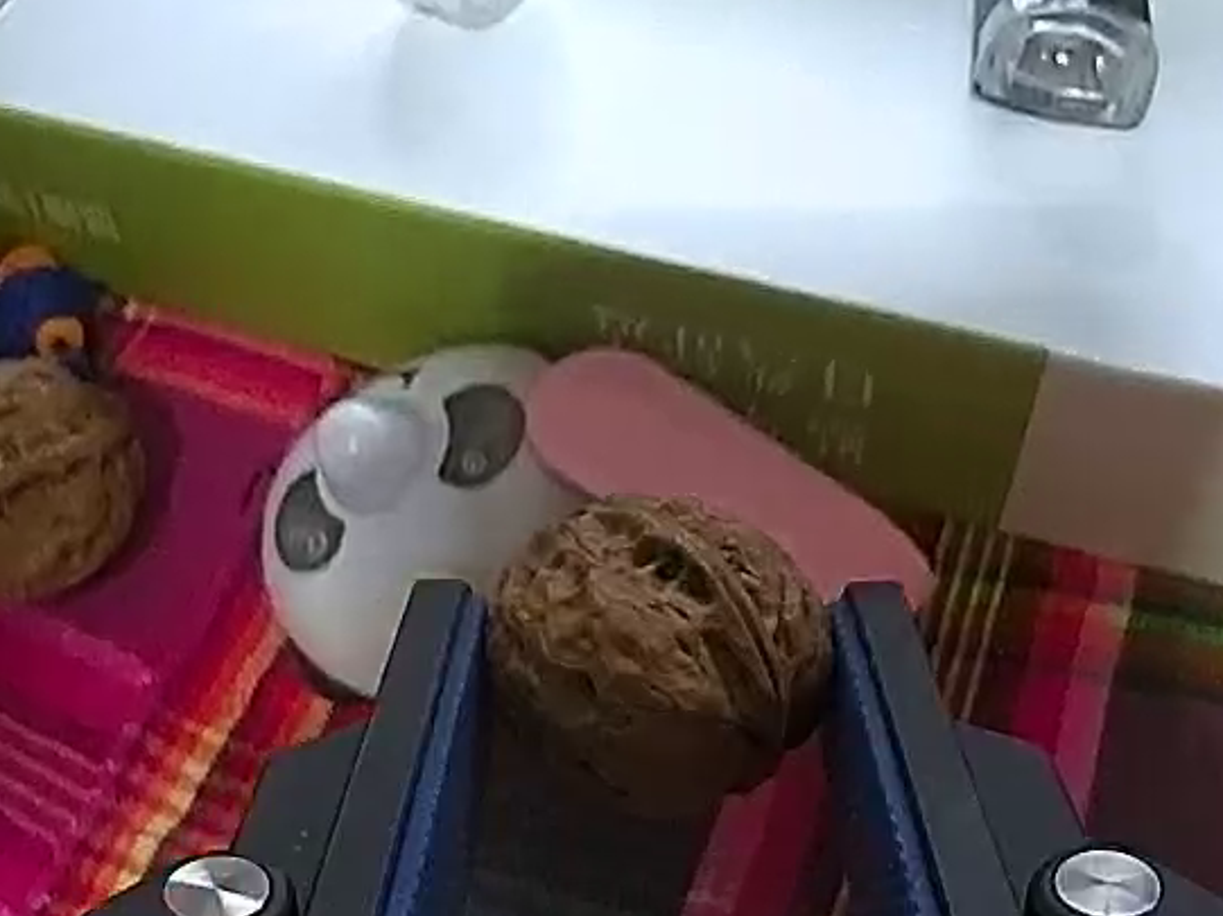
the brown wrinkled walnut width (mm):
27
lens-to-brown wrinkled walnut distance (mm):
106
